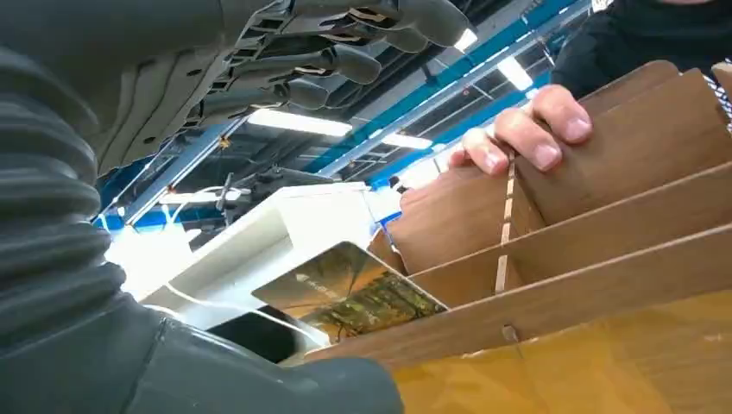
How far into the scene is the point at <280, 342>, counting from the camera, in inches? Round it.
It's about 30 in away.
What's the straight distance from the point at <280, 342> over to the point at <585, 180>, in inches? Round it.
I'd say 27 in.
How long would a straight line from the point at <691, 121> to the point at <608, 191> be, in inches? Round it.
I get 2 in.
